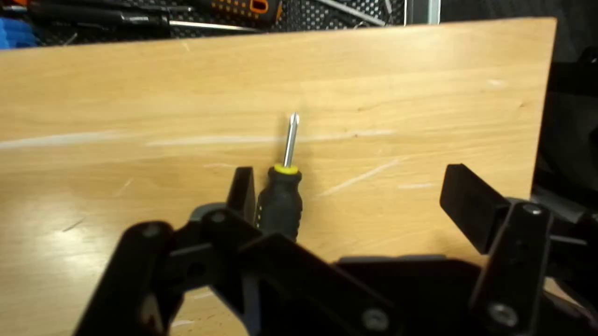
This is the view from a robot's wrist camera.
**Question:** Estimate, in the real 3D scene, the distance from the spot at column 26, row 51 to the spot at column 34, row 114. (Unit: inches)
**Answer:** 1.6 inches.

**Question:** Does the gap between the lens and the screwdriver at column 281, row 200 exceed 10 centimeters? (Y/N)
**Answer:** Y.

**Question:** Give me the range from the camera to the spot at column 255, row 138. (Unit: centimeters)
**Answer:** 25.5 centimeters.

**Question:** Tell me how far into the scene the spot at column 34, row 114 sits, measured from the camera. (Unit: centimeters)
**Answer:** 22.9 centimeters.

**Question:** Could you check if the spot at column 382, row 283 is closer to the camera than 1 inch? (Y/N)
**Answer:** N.

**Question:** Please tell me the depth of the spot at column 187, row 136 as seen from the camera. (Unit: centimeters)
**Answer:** 24.7 centimeters.

